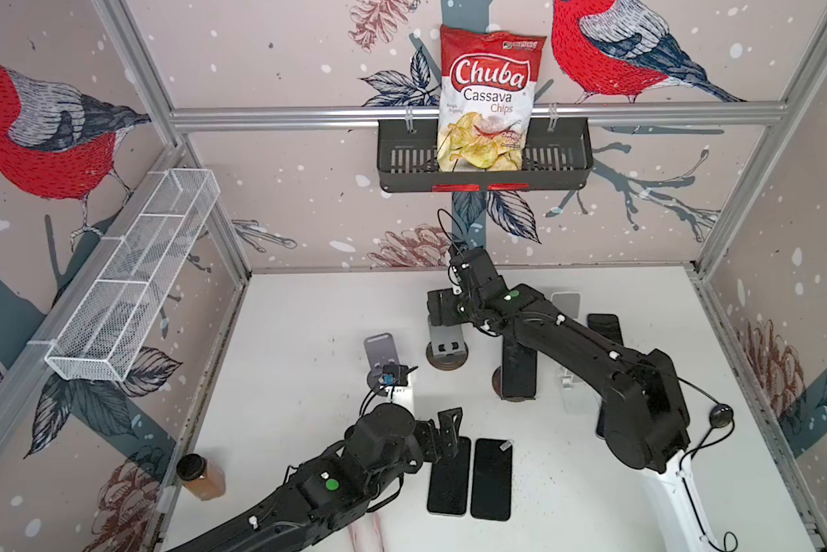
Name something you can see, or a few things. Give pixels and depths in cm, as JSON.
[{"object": "black phone on grey stand", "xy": [491, 489], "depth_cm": 87.7}, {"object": "pink chopstick", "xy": [376, 517], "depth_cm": 83.1}, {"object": "red Chuba cassava chips bag", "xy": [483, 123], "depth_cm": 87.4}]
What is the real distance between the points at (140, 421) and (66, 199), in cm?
40.0
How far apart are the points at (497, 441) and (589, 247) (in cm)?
57.7
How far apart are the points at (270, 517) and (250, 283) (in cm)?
82.4
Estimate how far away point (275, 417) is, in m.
0.978
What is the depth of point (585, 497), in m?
0.865
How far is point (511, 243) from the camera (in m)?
1.236
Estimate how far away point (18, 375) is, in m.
0.609
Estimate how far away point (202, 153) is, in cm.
102.2
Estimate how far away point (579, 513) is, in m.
0.854
